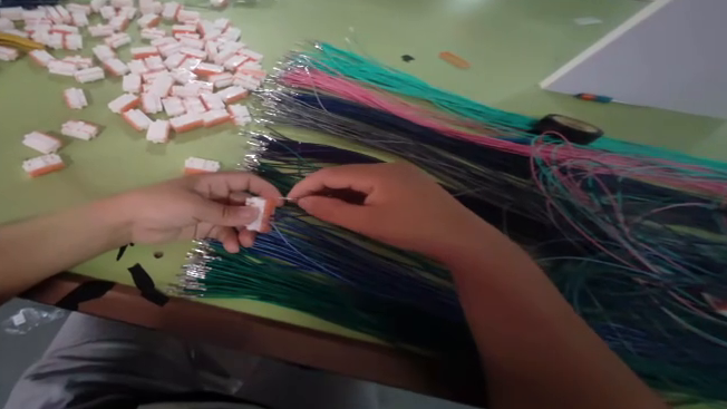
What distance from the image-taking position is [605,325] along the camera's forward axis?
0.37m

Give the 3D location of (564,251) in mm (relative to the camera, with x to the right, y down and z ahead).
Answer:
(147, 47, 383)

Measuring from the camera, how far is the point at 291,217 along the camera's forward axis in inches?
12.41

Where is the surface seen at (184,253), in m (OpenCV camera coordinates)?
(-0.135, 0.055, 0.260)

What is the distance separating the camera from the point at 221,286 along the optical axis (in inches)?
10.32

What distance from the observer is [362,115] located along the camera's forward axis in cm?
41.6

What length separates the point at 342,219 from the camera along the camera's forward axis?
23.4 centimetres

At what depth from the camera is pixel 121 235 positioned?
21.2 cm

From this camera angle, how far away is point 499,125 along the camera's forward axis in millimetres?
500

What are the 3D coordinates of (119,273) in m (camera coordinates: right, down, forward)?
(-0.177, 0.075, 0.232)

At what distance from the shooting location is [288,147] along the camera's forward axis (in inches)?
13.63

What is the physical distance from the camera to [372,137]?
1.334 ft
